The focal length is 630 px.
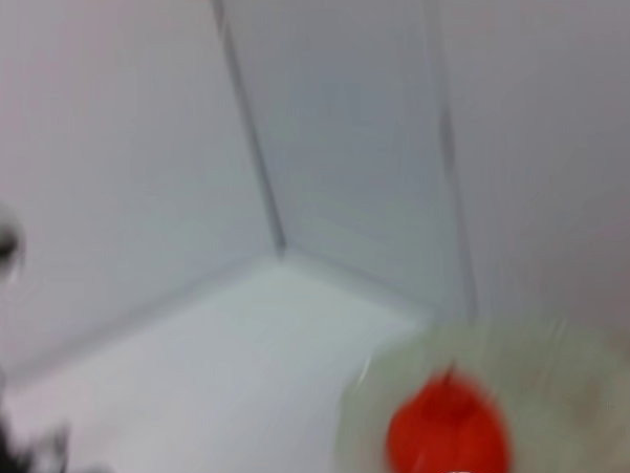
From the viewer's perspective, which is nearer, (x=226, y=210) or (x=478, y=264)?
(x=478, y=264)

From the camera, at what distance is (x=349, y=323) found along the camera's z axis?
78.2 centimetres

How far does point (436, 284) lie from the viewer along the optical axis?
60.8cm

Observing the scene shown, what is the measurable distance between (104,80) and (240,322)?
0.38 m

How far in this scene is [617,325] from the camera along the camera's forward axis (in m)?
0.45

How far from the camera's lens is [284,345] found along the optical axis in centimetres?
81.5

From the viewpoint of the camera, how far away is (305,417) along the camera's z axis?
0.65 meters

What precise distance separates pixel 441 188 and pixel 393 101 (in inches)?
3.46

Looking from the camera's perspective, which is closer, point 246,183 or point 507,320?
point 507,320

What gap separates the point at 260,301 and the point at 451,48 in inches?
22.88

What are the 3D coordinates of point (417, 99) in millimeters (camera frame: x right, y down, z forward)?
(86, -116, 534)

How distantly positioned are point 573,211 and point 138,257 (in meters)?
0.60

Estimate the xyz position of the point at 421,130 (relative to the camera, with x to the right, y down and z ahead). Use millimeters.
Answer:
(92, -91, 544)

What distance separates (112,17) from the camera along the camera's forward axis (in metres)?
0.80

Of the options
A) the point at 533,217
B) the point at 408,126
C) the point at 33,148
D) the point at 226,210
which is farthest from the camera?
the point at 226,210

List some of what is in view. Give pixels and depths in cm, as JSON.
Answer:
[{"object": "orange", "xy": [444, 434], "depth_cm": 45.8}, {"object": "plate", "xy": [596, 403], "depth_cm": 46.4}]

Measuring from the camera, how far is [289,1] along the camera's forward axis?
630 millimetres

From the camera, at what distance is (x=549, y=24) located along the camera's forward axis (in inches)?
16.03
